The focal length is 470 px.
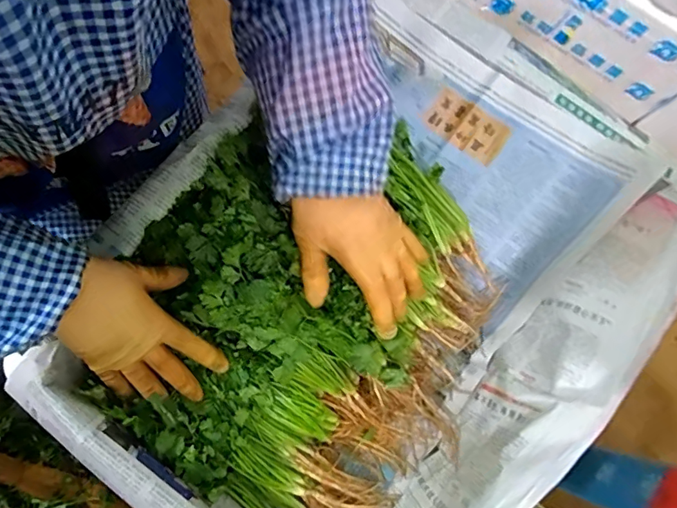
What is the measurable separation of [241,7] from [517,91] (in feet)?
1.026

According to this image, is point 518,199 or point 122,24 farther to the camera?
point 518,199

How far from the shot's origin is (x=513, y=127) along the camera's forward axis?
55.7cm

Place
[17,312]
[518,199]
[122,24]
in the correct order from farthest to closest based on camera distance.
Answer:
[518,199] > [17,312] > [122,24]

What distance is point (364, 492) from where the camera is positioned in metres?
0.498

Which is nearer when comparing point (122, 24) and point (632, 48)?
point (122, 24)

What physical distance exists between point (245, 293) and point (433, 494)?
28.8cm

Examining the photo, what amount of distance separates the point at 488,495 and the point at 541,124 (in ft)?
1.240

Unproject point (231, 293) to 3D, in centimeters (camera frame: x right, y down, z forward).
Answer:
(-10.2, 3.8, 42.7)

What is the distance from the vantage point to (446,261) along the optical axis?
53.0 centimetres

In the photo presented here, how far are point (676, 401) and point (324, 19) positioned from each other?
1471mm

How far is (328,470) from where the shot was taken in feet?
1.590

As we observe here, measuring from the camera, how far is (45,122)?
0.774ft

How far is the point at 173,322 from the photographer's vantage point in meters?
0.401

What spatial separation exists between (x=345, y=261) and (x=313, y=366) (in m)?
0.118

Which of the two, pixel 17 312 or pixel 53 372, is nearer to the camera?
pixel 17 312

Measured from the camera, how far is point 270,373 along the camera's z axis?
462 millimetres

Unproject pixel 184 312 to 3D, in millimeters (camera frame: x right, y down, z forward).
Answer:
(-145, 55, 419)

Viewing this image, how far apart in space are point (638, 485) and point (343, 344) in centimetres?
30.0

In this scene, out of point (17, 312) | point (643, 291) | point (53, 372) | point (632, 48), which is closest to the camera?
point (17, 312)

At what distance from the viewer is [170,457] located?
40.9cm

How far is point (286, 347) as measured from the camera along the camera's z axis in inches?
17.42

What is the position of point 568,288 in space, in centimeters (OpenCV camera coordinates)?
(22.7, 3.9, 51.7)
